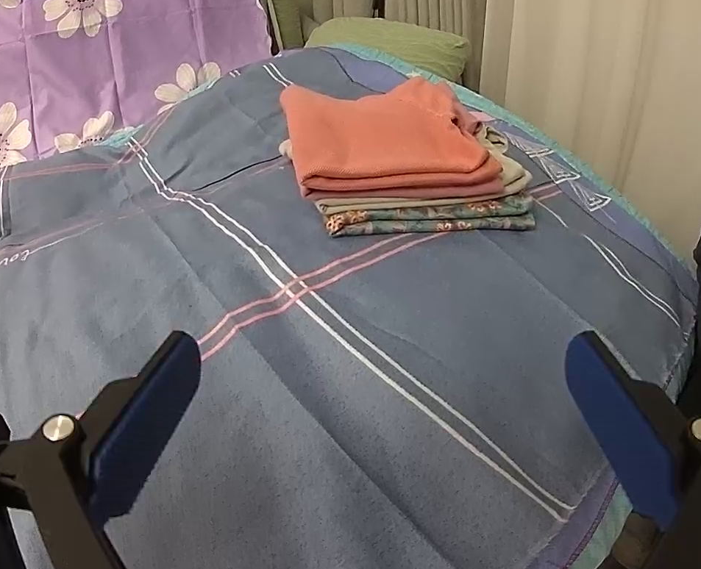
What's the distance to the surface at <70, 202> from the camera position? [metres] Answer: Roughly 0.686 m from the viewpoint.
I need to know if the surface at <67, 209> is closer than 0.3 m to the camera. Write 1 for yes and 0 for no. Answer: 0
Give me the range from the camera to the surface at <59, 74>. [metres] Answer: 0.906 m, roughly.
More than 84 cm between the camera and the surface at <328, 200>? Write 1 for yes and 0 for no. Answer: 0
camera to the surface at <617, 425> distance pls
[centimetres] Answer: Estimated at 8.1 cm.
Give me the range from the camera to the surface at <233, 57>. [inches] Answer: Its depth is about 44.8 in.
